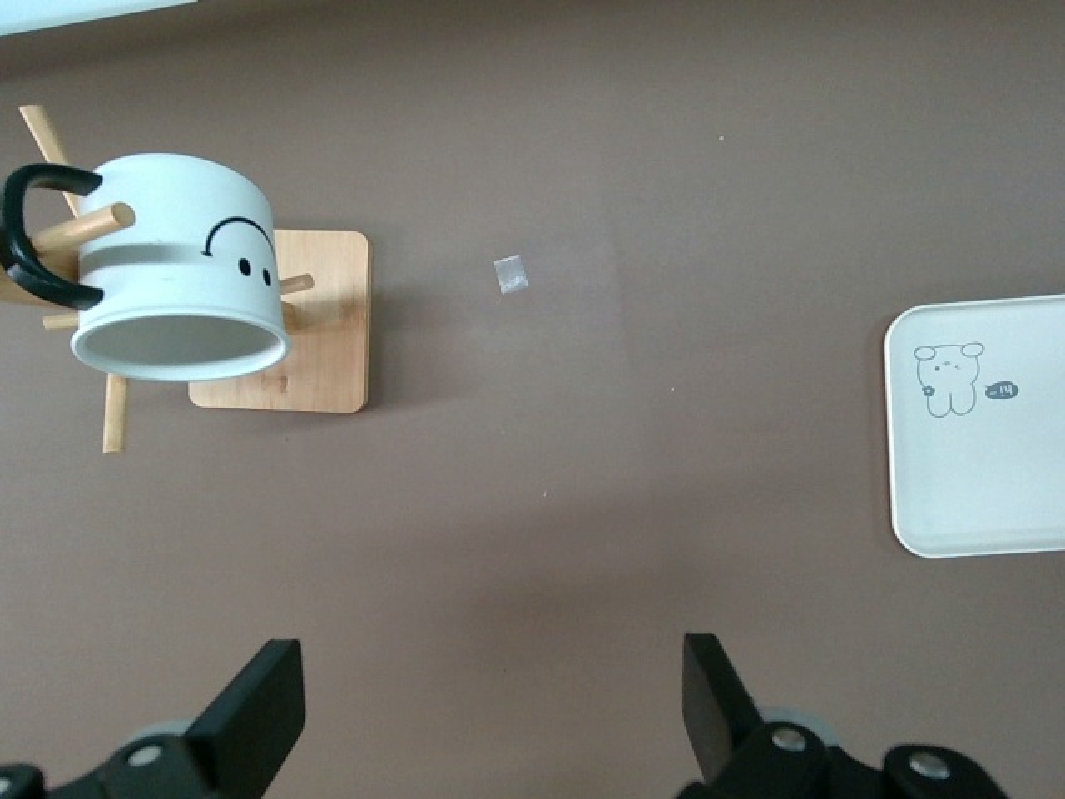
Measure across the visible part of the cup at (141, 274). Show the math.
Physical size ~ 11.4 cm
Opposite edges: (129, 155), (152, 378)
Size in the image = sqrt((152 - 129)**2 + (378 - 155)**2) = 224 px
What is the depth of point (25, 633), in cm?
60.5
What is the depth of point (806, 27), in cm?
54.6
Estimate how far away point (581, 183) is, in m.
0.562
